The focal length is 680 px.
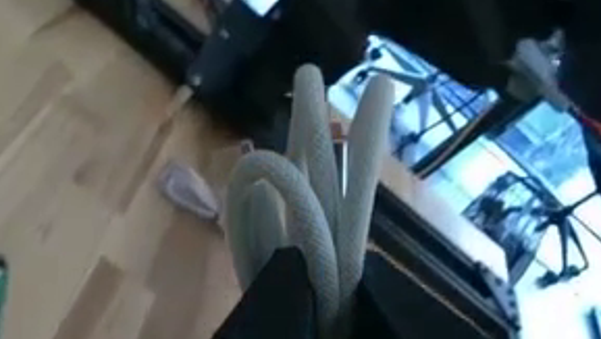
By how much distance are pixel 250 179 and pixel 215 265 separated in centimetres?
39.9

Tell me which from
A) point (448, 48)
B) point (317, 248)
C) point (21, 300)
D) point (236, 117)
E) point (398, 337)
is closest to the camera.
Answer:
point (398, 337)

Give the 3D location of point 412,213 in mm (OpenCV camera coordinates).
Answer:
(119, 47, 732)

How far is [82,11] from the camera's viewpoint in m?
0.575

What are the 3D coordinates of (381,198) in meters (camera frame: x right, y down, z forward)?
(0.083, 0.030, 0.707)

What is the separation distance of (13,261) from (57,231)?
39mm

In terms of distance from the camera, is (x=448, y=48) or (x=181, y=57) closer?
(x=448, y=48)

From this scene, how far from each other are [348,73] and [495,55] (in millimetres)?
399

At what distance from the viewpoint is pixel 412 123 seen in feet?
10.243

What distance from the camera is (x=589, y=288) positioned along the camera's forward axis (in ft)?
12.114

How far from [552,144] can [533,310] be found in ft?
2.937

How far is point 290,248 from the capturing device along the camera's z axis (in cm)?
10.5

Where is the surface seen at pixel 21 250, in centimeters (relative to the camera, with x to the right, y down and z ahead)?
(-16.3, 4.7, 38.7)

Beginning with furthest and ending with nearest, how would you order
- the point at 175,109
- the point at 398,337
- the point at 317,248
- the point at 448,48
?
the point at 175,109 → the point at 448,48 → the point at 317,248 → the point at 398,337

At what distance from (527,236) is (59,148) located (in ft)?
9.956

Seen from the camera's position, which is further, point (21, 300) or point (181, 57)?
point (181, 57)

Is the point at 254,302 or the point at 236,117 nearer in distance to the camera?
the point at 254,302

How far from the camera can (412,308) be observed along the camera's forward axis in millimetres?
83

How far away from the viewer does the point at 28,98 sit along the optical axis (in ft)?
1.528

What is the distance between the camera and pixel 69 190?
0.441 meters

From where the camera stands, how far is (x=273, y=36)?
1.932 ft

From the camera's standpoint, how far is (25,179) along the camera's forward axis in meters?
0.422

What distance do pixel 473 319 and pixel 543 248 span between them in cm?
290.4
